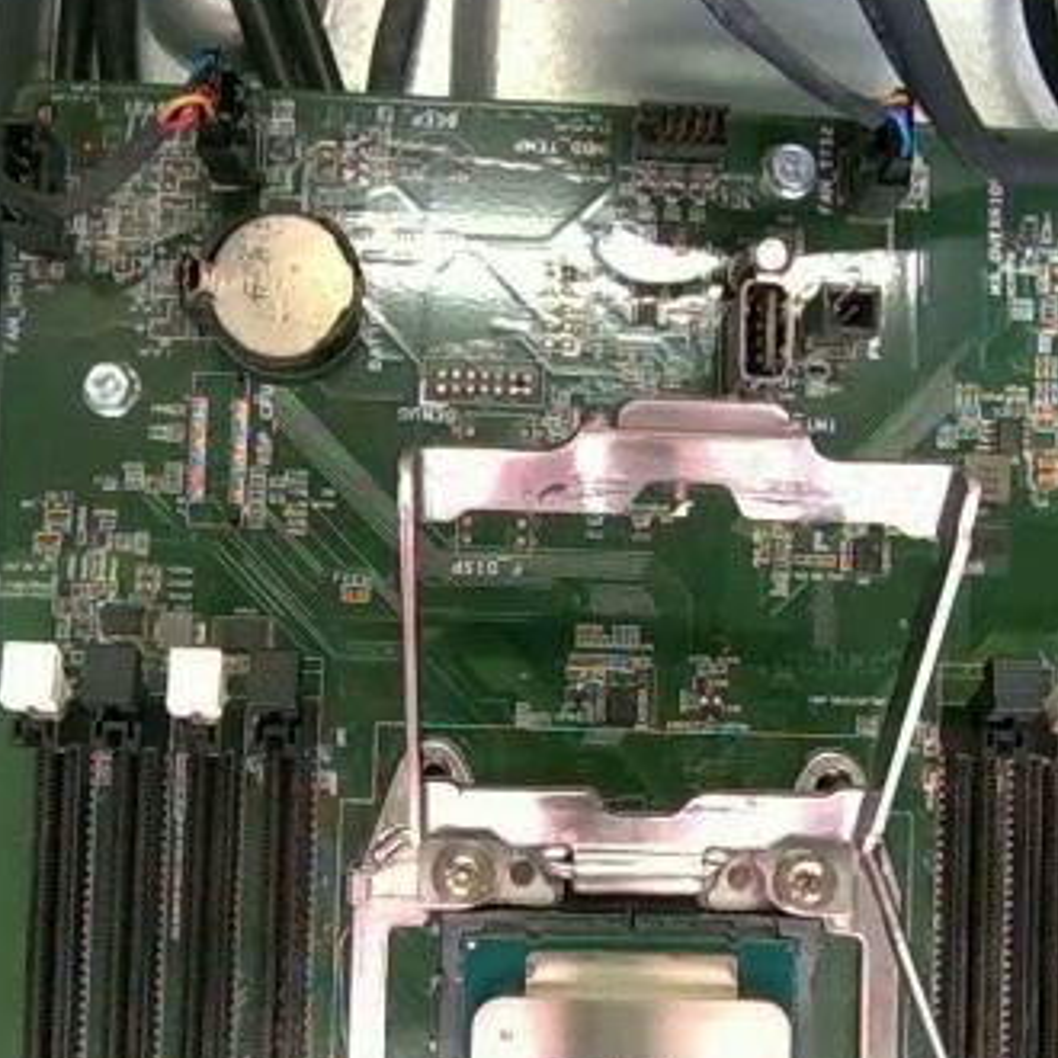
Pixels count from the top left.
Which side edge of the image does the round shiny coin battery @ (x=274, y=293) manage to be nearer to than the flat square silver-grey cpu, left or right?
Left.
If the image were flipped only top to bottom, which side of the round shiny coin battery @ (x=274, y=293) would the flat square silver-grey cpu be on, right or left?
Right.
